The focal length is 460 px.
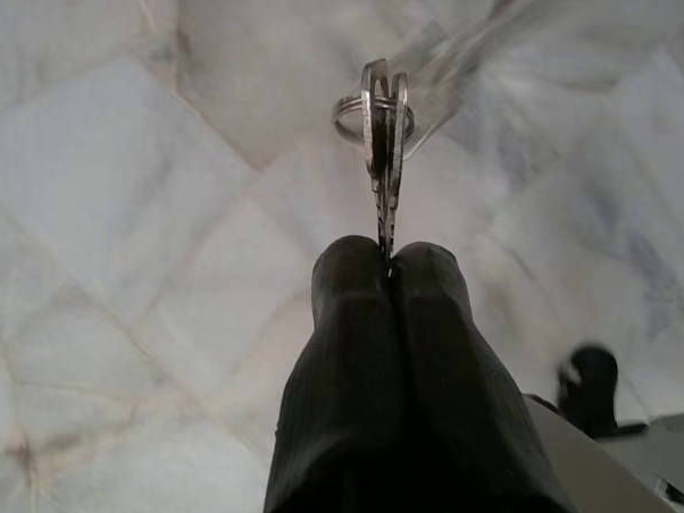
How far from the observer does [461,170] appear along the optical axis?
26.01 inches

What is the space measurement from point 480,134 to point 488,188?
3.17 inches

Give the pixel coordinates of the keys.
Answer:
(377, 150)

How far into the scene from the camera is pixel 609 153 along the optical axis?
0.663 metres

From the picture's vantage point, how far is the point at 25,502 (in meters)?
0.649

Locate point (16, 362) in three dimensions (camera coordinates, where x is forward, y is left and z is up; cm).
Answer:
(65.3, 45.5, -14.9)

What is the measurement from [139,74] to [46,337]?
0.396 metres

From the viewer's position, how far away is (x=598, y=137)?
66.4 centimetres

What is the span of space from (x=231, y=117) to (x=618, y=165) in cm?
56.8

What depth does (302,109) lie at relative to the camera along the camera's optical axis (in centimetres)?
66.2

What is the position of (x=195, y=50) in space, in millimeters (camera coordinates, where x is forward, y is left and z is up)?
(665, 212, 299)

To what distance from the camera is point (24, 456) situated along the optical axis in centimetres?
64.9

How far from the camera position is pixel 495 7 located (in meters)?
0.673

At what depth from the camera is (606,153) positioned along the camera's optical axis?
0.663 meters

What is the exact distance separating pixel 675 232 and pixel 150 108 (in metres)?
0.781
